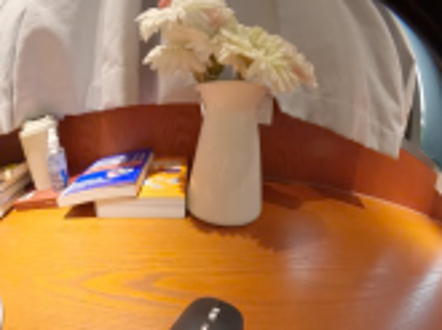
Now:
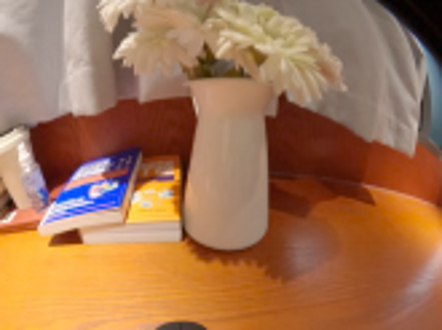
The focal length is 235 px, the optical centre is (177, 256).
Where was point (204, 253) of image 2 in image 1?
[204, 227]
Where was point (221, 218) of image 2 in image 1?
[219, 195]
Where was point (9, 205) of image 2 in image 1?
[28, 187]
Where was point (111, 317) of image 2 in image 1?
[117, 268]
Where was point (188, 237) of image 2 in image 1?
[191, 215]
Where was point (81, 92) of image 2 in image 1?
[113, 88]
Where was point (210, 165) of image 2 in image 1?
[212, 149]
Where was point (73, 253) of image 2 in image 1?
[86, 223]
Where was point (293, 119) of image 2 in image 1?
[287, 130]
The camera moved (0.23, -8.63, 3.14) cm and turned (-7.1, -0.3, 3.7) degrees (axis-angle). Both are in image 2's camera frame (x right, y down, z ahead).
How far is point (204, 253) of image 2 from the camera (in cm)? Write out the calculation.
Match in image 1: (204, 227)
Lens distortion: small
Without the rotation = (204, 227) rotated by (7.1, 0.3, -3.7) degrees = (203, 195)
Shift in y = 195 − 253 = -58 px
Pixels from centre = 195 − 256 = -61 px
Depth = (focal length × move down − pixels from centre × move ahead) / shift = (235 × (-8.63) − (-61) × 3.14) / (-58) = (-2028.05 − (-191.54)) / (-58) = -1836.51 / (-58) = 31.7 cm
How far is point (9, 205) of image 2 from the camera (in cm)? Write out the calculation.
Match in image 1: (28, 187)
Lens distortion: too large to triangulate
Estimated depth ≈ 42.7 cm
